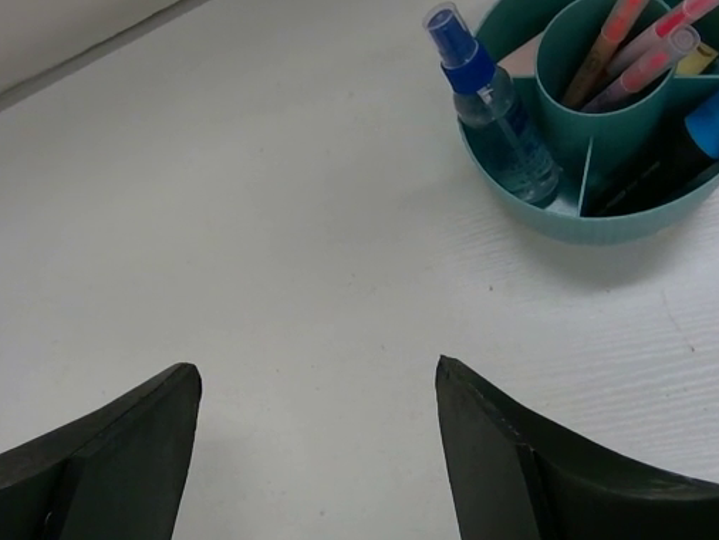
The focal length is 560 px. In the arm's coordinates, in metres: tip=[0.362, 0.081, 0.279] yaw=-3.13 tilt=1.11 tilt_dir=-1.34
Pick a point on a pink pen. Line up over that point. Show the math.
Pink pen: pixel (698, 0)
Where the gripper would land: (485, 390)
Error right in the image ≈ 0.118 m
Error up in the image ≈ 0.146 m
Image right, in the arm's axes = (cos(yaw), sin(yaw)) = (cos(-3.13), sin(-3.13)) = (-1.000, -0.012)
Image up, in the arm's axes = (-sin(yaw), cos(yaw)) = (0.012, -1.000)
Move = error right × image right + error up × image up = 0.118 × (-1.000, -0.012) + 0.146 × (0.012, -1.000) = (-0.116, -0.147) m
Target = tip + move = (0.362, 0.081) + (-0.116, -0.147) = (0.246, -0.066) m
Length of the move = √((-0.116)² + (-0.147)²) = 0.187 m
Lined up before the move (within 0.02 m)? 0.187 ≥ 0.02, so no
